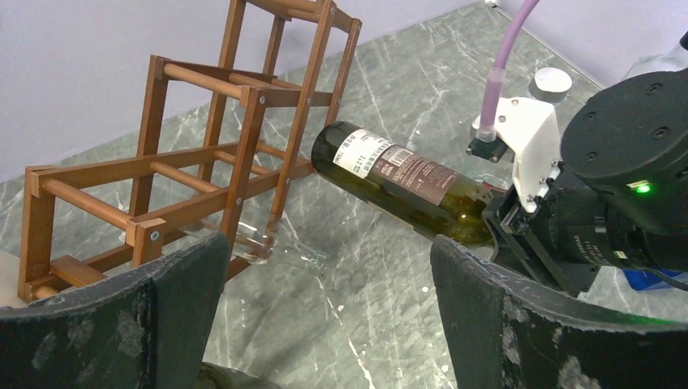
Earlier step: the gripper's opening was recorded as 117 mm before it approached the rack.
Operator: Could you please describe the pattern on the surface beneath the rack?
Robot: The surface has a marble-like pattern with pale veins.
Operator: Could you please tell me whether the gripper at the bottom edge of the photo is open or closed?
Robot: The gripper is open, with its two jaws spread apart.
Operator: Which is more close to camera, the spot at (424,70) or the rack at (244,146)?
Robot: Looking at the spot at (424,70) and the rack at (244,146), what sits nearer the lens is the rack at (244,146).
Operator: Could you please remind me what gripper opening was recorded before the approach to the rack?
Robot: The recorded gripper opening was 117 mm.
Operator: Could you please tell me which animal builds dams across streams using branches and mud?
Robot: The beaver
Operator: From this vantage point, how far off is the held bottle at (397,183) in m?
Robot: The range from the camera to the held bottle at (397,183) is 0.352 m.
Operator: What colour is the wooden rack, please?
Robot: Brown
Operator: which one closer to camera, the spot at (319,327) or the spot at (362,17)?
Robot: In this photo, of the spot at (319,327) and the spot at (362,17), the one closer to the camera is the spot at (319,327).
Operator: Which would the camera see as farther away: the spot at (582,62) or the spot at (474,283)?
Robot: Of the spot at (582,62) and the spot at (474,283), the one sitting further away is the spot at (582,62).
